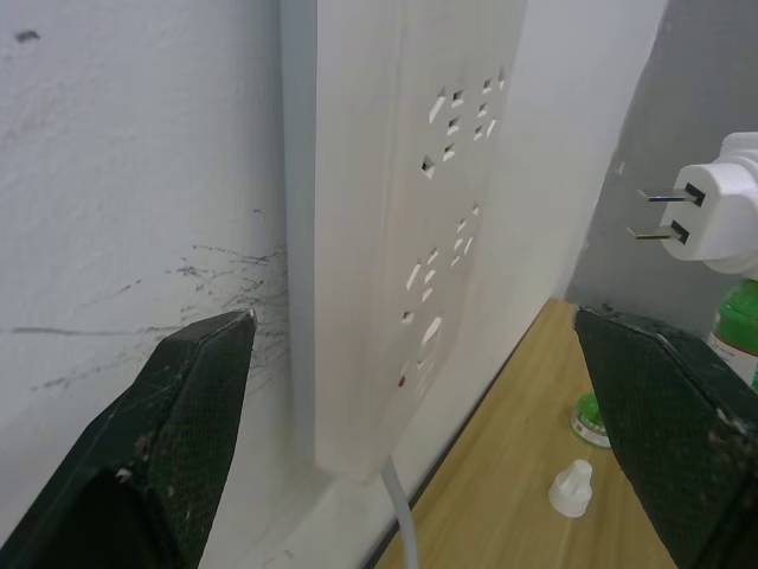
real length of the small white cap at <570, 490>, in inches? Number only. 1.6
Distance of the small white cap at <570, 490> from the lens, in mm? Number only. 323
